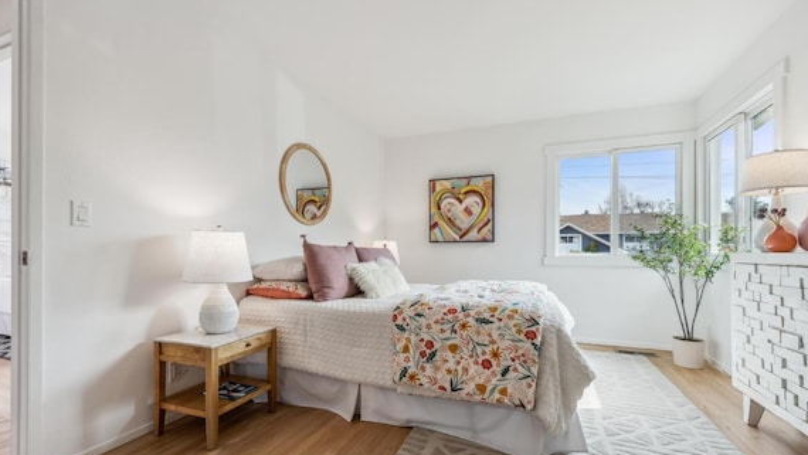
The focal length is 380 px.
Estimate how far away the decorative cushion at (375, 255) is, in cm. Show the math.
Opposite edges: (356, 254), (396, 256)
Actual span ~ 34.5 cm
Apparent span = sqrt((396 - 356)**2 + (256 - 254)**2) = 40 px
Depth = focal length * actual span / apparent span = 380 * 34.5 / 40 = 327.8 cm
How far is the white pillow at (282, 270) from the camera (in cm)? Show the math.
Opposite edges: (252, 268), (305, 268)
Actual span ~ 37.2 cm
Apparent span = 305 - 252 = 53 px
Depth = focal length * actual span / apparent span = 380 * 37.2 / 53 = 266.7 cm
